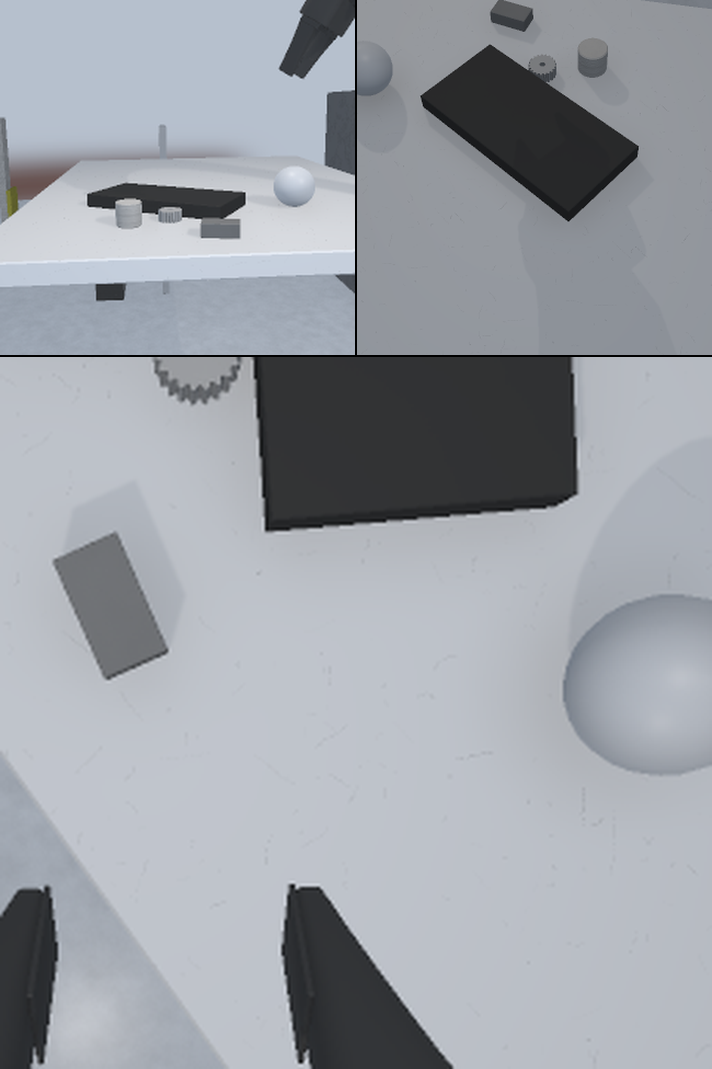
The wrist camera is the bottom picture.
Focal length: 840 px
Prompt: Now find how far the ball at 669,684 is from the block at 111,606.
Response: The distance from the block at 111,606 to the ball at 669,684 is 19.9 cm.

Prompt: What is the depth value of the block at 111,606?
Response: In camera coordinates, the block at 111,606 has a depth of 31.9 cm.

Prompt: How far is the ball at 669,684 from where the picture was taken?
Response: The distance from the camera to the ball at 669,684 is 31.8 cm.

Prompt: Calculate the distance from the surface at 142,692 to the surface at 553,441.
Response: From the surface at 142,692 to the surface at 553,441 it is 18.4 cm.

